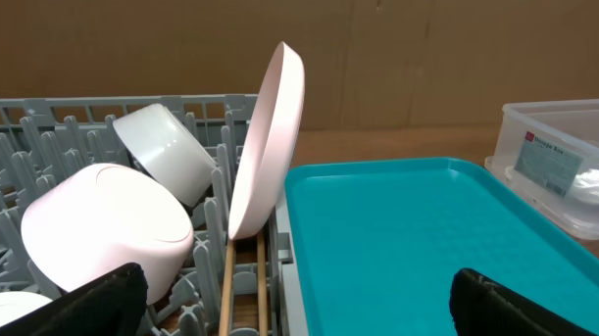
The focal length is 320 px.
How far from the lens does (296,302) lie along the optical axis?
0.167 metres

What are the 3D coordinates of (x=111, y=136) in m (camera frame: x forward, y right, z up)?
(0.445, -0.264, 0.044)

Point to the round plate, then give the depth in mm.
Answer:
(270, 139), 209 mm

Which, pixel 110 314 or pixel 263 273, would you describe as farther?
pixel 263 273

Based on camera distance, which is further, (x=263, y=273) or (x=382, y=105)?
(x=382, y=105)

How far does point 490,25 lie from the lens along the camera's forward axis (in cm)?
56.7

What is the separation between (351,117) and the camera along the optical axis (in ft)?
2.037

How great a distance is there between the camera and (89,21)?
0.487 meters

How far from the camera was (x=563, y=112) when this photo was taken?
1.569ft

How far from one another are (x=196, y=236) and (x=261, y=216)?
0.406ft

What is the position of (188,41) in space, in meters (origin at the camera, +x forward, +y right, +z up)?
(0.518, -0.181, 0.206)

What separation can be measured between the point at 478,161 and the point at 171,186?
476 mm

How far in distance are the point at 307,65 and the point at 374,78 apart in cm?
13.0

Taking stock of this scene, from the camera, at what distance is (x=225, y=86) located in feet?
1.842

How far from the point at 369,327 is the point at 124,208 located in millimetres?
210

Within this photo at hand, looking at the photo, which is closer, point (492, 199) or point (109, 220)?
point (109, 220)

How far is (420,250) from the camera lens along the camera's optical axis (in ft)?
1.120

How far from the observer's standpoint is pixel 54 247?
0.624 ft
